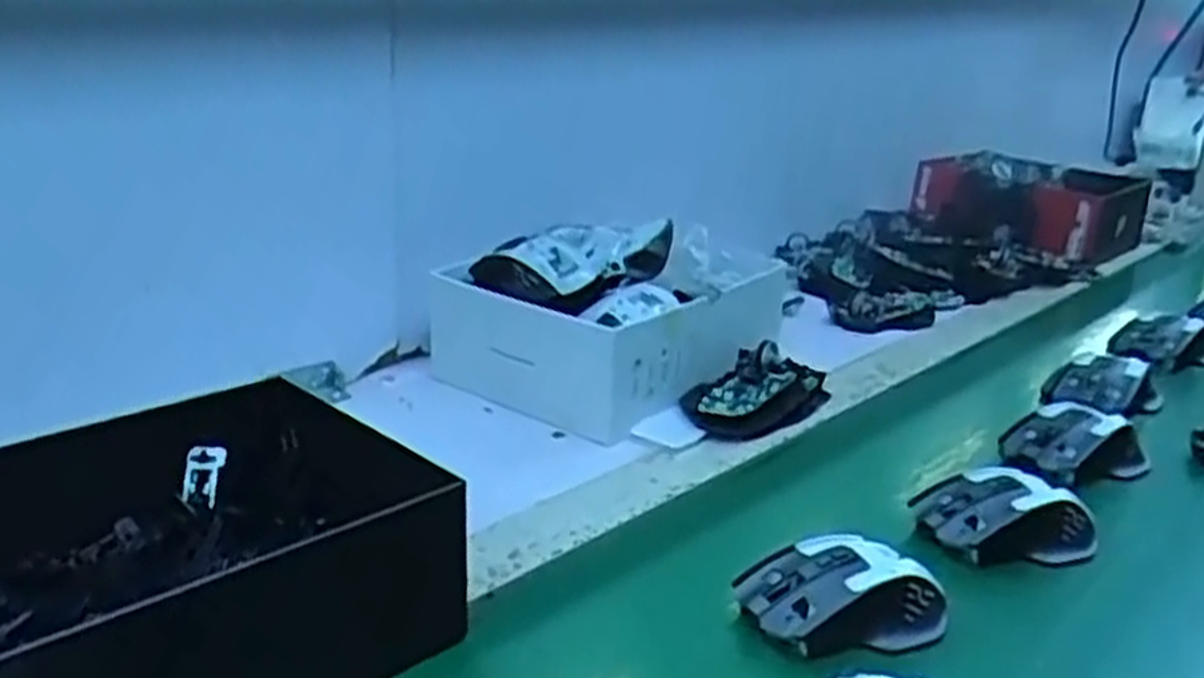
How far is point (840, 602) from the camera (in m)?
0.514
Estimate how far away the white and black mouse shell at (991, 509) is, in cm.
62.0
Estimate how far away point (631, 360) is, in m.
0.783
